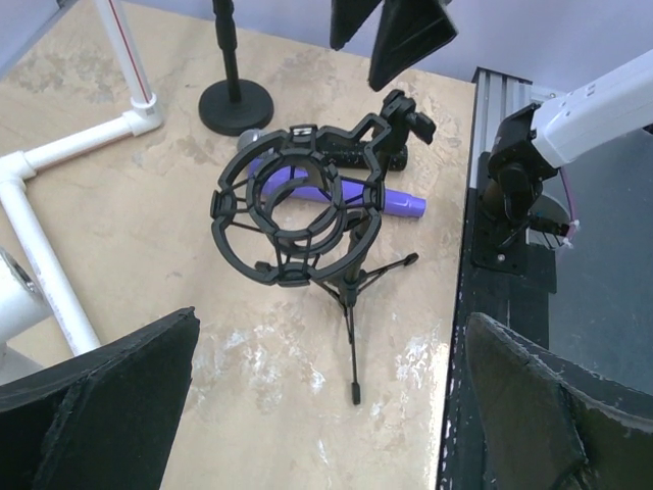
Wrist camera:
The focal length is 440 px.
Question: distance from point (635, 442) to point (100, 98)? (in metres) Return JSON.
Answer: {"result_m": 0.76}

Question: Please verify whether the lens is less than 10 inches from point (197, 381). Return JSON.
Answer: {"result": false}

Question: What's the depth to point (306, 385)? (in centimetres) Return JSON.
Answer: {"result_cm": 47}

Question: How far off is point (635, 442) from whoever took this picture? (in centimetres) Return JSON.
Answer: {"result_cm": 6}

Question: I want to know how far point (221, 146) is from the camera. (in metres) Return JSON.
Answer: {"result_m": 0.63}

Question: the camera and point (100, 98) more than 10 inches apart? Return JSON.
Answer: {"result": true}

